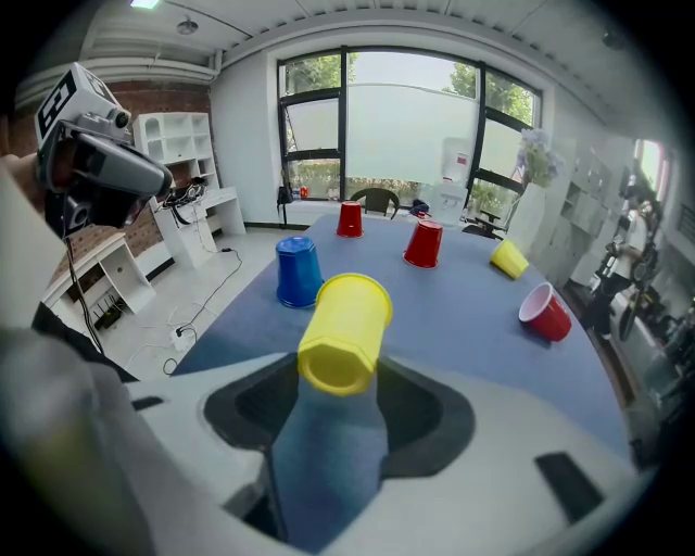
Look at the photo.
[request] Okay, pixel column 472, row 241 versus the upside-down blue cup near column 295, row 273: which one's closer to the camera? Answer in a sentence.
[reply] Checking pixel column 472, row 241 against the upside-down blue cup near column 295, row 273, the one with less depth is the upside-down blue cup near column 295, row 273.
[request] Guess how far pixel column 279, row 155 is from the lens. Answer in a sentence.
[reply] Pixel column 279, row 155 has a depth from the camera of 200.2 cm.
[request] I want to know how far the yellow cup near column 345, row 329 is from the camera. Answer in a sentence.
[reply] The z-distance from the camera to the yellow cup near column 345, row 329 is 9.5 cm.
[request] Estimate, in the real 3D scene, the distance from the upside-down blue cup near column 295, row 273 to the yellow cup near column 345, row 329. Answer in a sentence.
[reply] Between the upside-down blue cup near column 295, row 273 and the yellow cup near column 345, row 329, the distance is 11.8 cm.
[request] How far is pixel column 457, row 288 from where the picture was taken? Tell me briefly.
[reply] Pixel column 457, row 288 sits 24.8 cm from the camera.
